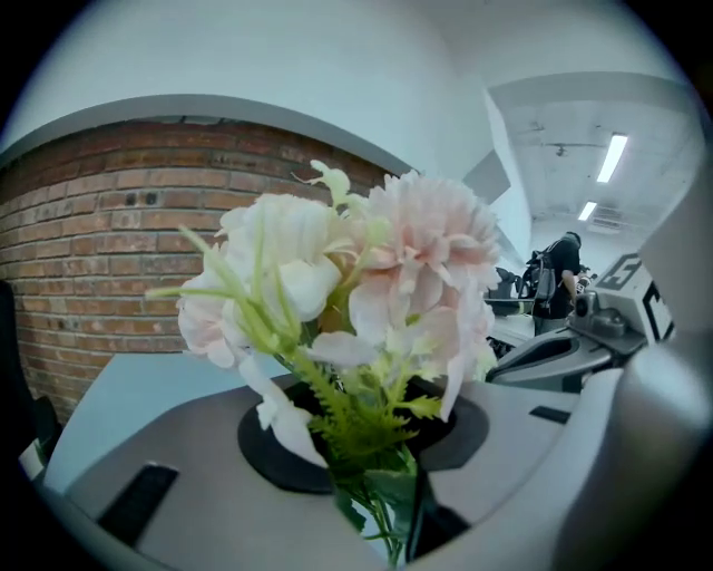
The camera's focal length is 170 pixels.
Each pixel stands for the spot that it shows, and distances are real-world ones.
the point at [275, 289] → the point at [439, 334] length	70 mm
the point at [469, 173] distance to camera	607 mm
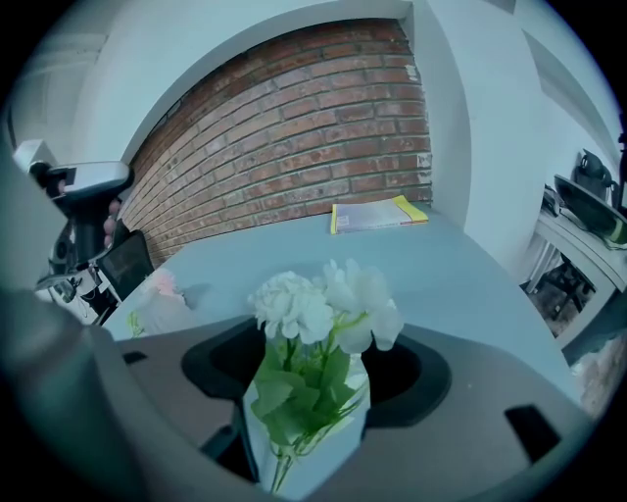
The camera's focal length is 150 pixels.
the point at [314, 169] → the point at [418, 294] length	473 mm
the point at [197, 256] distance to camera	522 mm
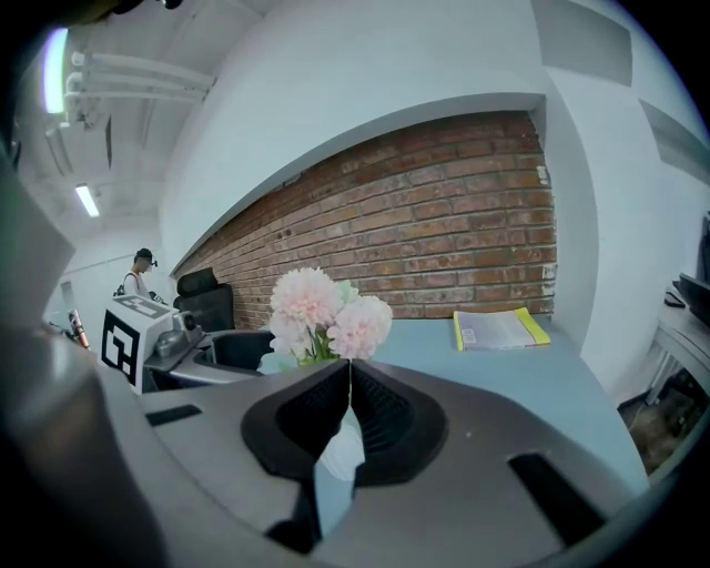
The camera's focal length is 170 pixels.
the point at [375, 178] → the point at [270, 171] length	429 mm
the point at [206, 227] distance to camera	980 mm
